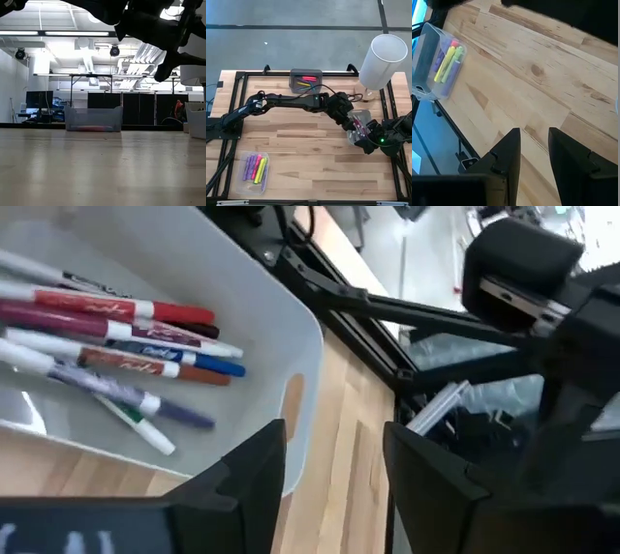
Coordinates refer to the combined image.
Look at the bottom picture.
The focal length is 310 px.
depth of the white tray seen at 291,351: 26.4 centimetres
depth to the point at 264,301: 24.5 centimetres
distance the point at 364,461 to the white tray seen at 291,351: 20.4 centimetres
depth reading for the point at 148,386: 21.2 centimetres
